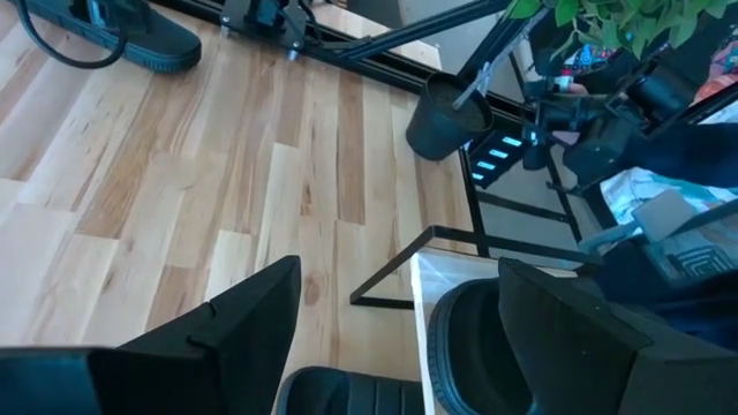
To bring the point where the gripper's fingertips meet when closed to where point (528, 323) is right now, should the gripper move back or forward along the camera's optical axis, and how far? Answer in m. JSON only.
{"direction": "back", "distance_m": 0.021}

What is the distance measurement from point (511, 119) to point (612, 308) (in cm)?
75.8

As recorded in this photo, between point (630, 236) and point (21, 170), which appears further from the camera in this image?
point (630, 236)

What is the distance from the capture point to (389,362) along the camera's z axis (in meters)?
0.418

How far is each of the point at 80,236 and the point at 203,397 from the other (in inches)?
15.42

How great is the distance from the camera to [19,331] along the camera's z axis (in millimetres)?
301

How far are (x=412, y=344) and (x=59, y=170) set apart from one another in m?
0.421

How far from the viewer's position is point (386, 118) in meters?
0.632

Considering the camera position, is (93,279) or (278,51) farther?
(278,51)

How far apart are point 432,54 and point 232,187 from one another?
55.3 cm

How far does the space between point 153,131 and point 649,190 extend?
232.0cm

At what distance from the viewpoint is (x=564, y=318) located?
0.076 metres

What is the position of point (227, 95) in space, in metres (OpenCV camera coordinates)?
(-0.199, -0.160, 0.515)

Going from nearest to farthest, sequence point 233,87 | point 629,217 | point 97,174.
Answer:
1. point 97,174
2. point 233,87
3. point 629,217

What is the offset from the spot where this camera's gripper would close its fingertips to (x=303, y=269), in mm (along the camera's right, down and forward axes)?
(-88, 48, 323)

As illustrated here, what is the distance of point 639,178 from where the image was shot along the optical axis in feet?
6.654

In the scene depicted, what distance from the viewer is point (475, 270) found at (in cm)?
33.7

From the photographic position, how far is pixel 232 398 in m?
0.063

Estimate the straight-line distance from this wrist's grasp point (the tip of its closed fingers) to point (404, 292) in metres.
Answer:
0.374

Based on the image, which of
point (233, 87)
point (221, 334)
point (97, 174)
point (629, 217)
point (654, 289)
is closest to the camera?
point (221, 334)

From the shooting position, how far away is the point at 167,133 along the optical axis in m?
0.446

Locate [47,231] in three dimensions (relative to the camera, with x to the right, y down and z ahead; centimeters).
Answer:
(-30.1, 1.9, 34.3)

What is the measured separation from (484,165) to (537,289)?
0.821 m

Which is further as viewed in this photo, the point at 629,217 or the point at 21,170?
the point at 629,217

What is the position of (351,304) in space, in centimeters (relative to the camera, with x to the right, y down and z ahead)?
(-2.4, 10.9, 43.4)

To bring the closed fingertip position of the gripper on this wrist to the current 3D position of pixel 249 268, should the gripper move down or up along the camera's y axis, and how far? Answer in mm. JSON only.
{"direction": "down", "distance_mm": 43}

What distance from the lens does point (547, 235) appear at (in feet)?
6.899
